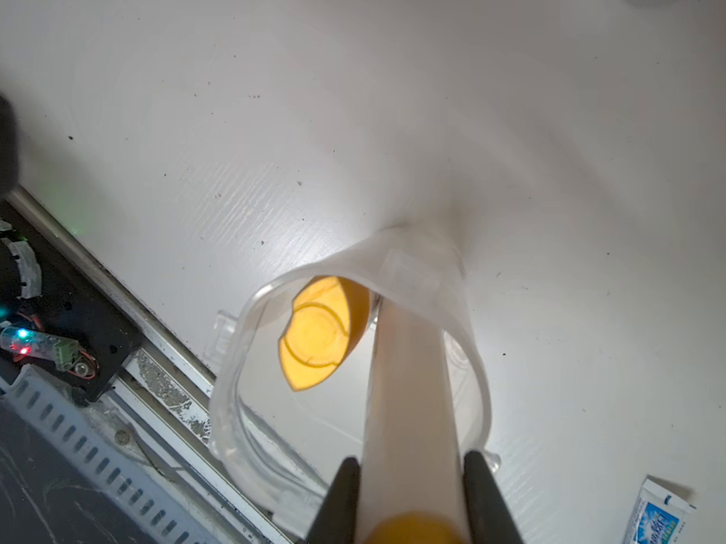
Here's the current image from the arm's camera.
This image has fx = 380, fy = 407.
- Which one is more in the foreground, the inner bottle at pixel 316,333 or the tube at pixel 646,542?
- the inner bottle
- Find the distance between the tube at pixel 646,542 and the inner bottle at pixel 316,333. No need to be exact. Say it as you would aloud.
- twenty-eight centimetres
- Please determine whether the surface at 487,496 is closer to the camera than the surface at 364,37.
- yes
